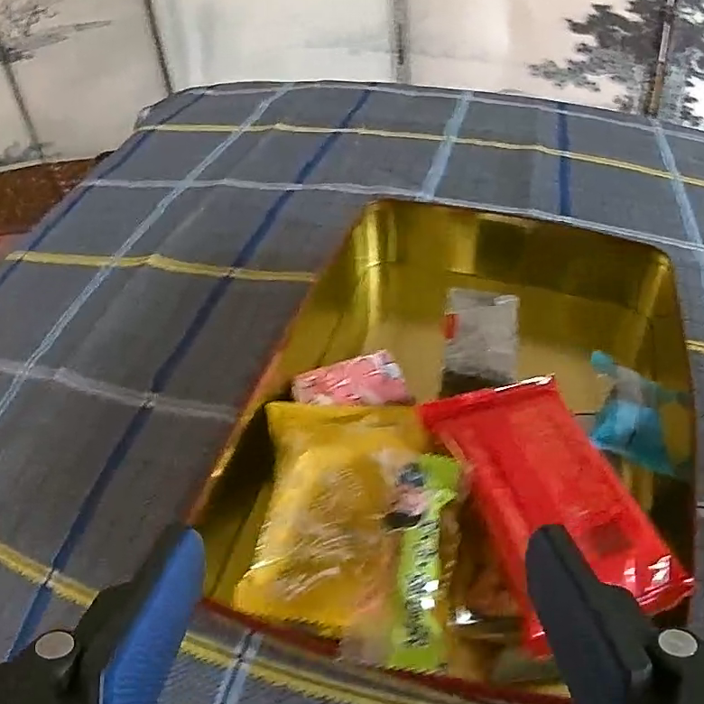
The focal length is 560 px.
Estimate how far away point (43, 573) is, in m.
0.219
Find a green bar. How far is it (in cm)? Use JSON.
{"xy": [426, 568], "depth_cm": 16.3}
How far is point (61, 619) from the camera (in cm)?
20.5
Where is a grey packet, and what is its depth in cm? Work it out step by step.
Location: (483, 328)
Edges: (446, 342), (517, 347)
Span in pixels = sqrt((517 - 446)^2 + (347 - 342)^2) = 71 px
Actual span: about 3.3 cm
Distance from the camera = focal length * actual span / span in pixels = 560 * 3.3 / 71 = 26.0 cm
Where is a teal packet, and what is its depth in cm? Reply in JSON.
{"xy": [633, 425], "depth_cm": 20.6}
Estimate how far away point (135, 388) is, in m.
0.289
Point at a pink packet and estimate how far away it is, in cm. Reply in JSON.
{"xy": [353, 382], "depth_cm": 24.6}
